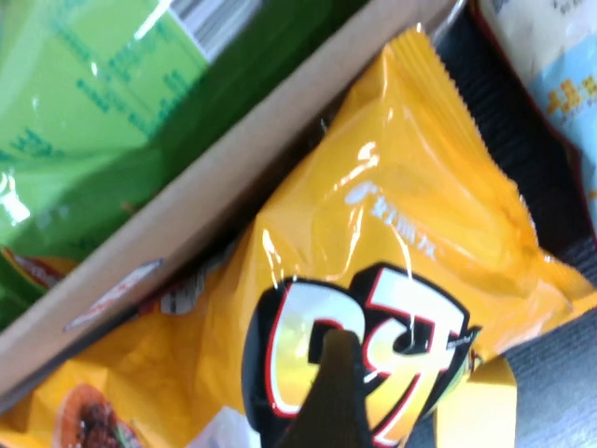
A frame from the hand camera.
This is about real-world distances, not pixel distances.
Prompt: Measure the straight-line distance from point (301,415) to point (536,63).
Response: 166 millimeters

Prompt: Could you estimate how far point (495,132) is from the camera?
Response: 262 millimeters

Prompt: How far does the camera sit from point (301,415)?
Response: 79 millimeters

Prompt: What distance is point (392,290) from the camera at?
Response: 182 millimeters

